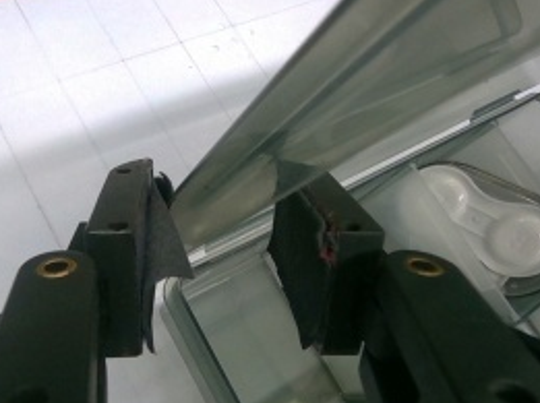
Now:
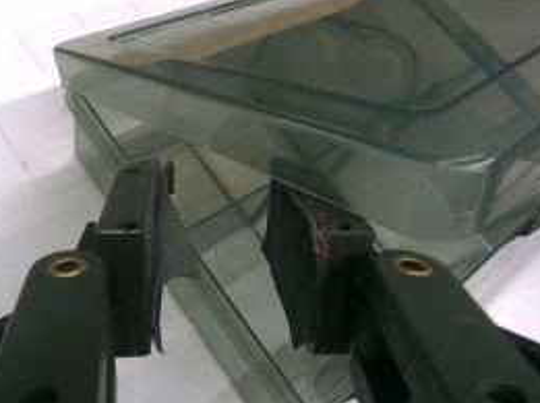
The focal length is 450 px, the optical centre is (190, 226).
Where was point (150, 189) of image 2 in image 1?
on the gripper
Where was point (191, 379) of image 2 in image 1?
out of view
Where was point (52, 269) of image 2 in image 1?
on the gripper
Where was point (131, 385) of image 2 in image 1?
out of view
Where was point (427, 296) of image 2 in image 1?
on the gripper
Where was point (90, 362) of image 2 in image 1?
on the gripper
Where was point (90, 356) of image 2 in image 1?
on the gripper
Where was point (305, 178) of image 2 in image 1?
on the gripper
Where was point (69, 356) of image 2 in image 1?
on the gripper
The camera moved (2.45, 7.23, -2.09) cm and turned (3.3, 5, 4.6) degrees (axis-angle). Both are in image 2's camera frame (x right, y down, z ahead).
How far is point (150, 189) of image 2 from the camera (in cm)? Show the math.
In image 1: it moves with the camera, so can't triangulate
Estimated depth ≈ 9.8 cm
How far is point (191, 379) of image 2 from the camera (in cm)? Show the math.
In image 1: out of view, so can't triangulate
Estimated depth ≈ 15.5 cm
